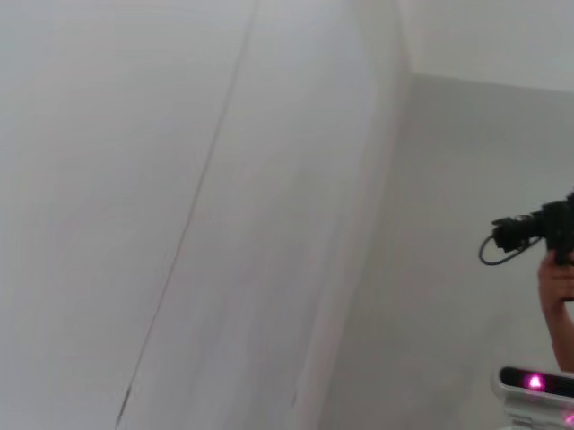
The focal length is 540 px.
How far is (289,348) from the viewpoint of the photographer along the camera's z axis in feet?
3.942

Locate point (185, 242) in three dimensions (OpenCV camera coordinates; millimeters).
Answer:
(-123, 32, 700)

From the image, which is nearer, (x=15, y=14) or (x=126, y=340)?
(x=15, y=14)

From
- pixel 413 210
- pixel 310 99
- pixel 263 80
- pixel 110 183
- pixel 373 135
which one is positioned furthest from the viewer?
pixel 413 210

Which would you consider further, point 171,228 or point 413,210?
point 413,210

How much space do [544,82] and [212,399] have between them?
4.895 ft

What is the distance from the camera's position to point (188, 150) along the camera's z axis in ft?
2.168

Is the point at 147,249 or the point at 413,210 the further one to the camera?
the point at 413,210

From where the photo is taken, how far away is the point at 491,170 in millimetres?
1719

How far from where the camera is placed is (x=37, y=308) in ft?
1.617

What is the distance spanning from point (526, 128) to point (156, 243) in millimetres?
1463

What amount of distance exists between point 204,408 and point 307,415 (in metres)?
0.688

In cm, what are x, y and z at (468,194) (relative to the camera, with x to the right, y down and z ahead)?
(58.4, -7.1, 171.0)

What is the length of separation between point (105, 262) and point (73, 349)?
0.092 metres

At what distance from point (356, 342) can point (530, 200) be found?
0.680 m

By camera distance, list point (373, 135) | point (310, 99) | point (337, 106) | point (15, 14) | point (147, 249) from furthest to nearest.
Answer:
point (373, 135) > point (337, 106) > point (310, 99) > point (147, 249) > point (15, 14)

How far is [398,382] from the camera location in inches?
62.65

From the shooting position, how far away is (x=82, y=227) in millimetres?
523

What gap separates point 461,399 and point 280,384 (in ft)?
2.054

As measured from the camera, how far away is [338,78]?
1.118 m

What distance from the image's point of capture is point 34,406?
20.45 inches

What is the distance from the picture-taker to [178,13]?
0.592 metres

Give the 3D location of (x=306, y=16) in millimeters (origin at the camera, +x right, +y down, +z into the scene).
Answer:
(42, -333, 909)
